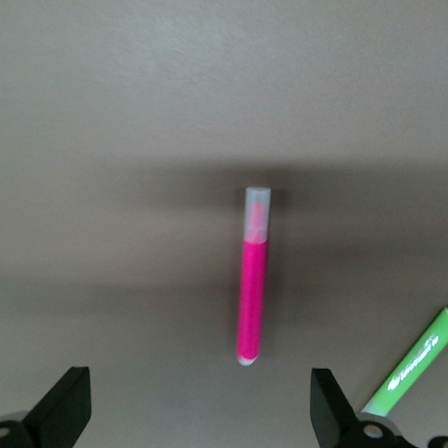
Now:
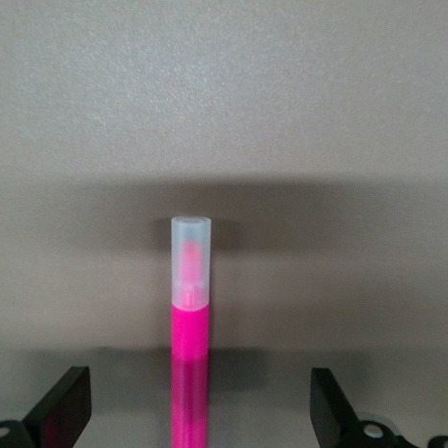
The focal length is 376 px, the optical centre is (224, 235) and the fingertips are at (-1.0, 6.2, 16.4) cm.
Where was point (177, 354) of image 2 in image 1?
[246, 271]
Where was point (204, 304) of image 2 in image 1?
[264, 240]
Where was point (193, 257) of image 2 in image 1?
[259, 212]
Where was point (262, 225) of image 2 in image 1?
[300, 192]
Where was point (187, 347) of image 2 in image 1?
[253, 266]
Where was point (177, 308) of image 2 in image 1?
[247, 242]
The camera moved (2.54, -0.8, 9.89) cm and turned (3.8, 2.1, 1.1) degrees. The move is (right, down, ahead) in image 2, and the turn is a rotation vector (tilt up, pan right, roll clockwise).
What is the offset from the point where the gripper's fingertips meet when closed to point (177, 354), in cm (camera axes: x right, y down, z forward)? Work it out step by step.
Same point in image 1: (246, 271)
Lens distortion: small
Corrected for the turn = (246, 271) rotated by (-3.8, -2.1, -1.1) degrees = (233, 296)
Disparity in y = 296 - 354 = -58 px
Pixels from centre = 296 - 235 = 61 px
Depth = (focal length * move down - pixels from centre * move ahead) / disparity = (376 * (-0.8) - 61 * 9.89) / (-58) = (-300.8 - 603.29) / (-58) = -904.09 / (-58) = 15.6 cm
Right of the camera = (x - centre x) * depth / focal length = (177 - 224) * 15.6 / 376 = -1.9 cm
Down from the camera = (y - centre y) * depth / focal length = (354 - 235) * 15.6 / 376 = 4.9 cm
From the fingertips = (right, down, depth) - fingertips = (-1.9, 4.9, 15.6) - (-1.0, 6.2, 16.4) = (-0.9, -1.3, -0.8) cm
Between the fingers? maybe
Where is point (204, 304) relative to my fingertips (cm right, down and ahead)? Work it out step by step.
Same point in image 1: (264, 240)
Lens distortion: small
Corrected for the turn = (264, 240) rotated by (-3.8, -2.1, -1.1) degrees = (251, 264)
Disparity in x = 251 - 204 = 47 px
Pixels from centre = 251 - 224 = 27 px
Depth = (focal length * move right - pixels from centre * move ahead) / disparity = (376 * 2.54 - 27 * 9.89) / 47 = (955.04 - 267.03) / 47 = 688.01 / 47 = 14.6 cm
Right of the camera = (x - centre x) * depth / focal length = (204 - 224) * 14.6 / 376 = -0.8 cm
Down from the camera = (y - centre y) * depth / focal length = (304 - 235) * 14.6 / 376 = 2.7 cm
From the fingertips = (right, down, depth) - fingertips = (-0.8, 2.7, 14.6) - (-1.0, 6.2, 16.4) = (0.2, -3.5, -1.8) cm
Between the fingers? no
